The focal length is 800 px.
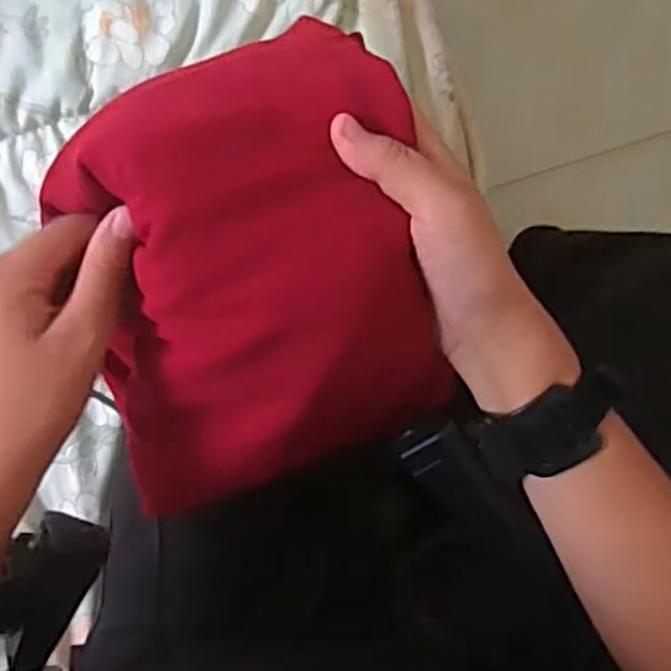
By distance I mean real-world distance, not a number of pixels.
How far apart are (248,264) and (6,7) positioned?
0.351 m

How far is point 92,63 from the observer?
54.1 centimetres

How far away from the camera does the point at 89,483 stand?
0.544m

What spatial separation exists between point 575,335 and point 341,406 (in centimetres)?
39.3

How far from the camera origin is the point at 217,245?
0.306m

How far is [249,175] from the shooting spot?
30.2 centimetres

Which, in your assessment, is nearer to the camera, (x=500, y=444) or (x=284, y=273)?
(x=284, y=273)

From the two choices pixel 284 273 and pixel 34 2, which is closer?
pixel 284 273

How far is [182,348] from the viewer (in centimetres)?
33.4

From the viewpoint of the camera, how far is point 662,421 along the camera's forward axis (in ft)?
2.216

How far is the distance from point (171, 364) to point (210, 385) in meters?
0.019

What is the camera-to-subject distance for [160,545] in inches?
17.03

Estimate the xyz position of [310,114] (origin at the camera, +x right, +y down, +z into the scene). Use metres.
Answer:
(-0.010, -0.087, 0.318)

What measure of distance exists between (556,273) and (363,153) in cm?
50.2

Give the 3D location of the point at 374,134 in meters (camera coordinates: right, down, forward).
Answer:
(0.015, -0.080, 0.322)

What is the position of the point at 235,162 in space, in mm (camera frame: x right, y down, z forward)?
(-38, -65, 301)

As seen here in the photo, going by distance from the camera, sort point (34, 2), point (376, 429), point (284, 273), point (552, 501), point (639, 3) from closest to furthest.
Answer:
point (284, 273)
point (552, 501)
point (376, 429)
point (34, 2)
point (639, 3)

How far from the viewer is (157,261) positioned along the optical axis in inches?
12.26

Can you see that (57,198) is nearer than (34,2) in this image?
Yes

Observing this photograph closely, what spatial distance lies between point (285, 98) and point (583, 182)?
3.117ft

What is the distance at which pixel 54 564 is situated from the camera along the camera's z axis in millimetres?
358

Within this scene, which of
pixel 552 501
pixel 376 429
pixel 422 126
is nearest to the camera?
pixel 422 126

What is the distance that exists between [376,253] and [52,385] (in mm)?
140
